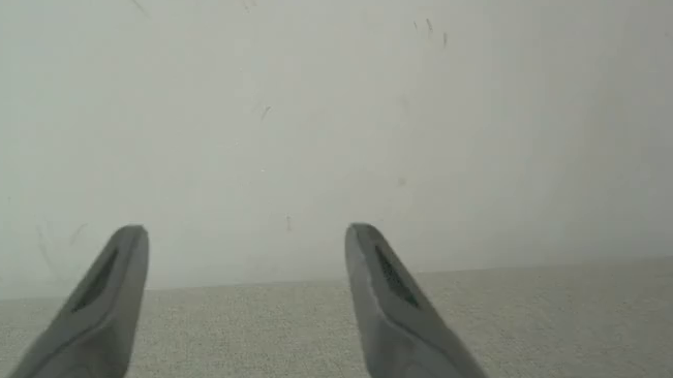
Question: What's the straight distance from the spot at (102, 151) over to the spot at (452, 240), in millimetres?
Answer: 403

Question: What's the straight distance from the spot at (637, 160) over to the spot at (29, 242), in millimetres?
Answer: 692

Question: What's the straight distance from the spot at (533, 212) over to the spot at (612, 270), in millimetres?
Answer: 189

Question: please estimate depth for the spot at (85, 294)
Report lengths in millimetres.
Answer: 79

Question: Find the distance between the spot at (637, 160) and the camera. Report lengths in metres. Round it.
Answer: 0.64

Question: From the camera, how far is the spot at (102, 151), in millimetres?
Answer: 482

